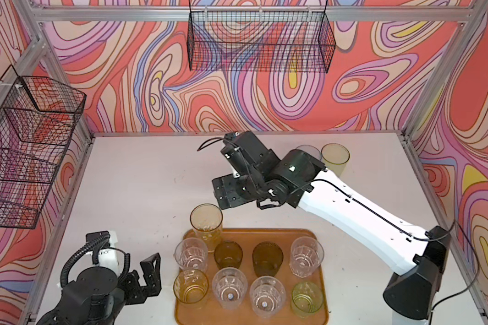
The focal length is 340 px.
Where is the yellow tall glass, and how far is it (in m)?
(205, 218), 0.841 m
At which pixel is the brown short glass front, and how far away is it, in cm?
(227, 253), 85.8 cm
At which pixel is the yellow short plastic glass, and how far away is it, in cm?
(190, 286), 87.0 cm
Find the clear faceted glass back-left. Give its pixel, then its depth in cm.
(192, 253), 91.2 cm
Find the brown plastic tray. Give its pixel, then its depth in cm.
(264, 288), 82.3 cm
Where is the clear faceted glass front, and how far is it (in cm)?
(229, 284), 87.0 cm
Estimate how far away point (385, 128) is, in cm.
127.6
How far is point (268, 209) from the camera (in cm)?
60.7
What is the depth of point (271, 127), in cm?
126.1
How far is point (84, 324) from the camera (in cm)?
47.3
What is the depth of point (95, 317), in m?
0.483
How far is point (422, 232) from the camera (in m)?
0.477
